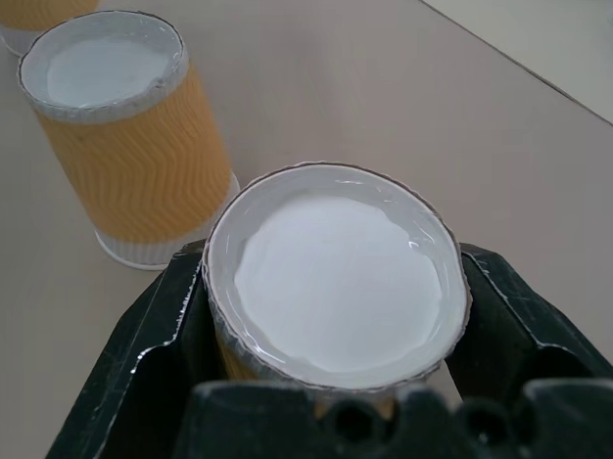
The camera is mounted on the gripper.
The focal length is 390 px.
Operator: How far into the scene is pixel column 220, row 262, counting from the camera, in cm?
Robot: About 7.0 cm
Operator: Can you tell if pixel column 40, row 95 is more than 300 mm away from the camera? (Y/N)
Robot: N
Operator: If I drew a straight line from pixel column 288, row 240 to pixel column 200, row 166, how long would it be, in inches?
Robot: About 3.3 in
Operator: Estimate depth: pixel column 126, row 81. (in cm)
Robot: About 12.5 cm
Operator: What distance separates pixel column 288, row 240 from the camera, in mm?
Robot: About 76 mm
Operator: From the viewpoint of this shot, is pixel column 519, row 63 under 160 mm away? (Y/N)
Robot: N
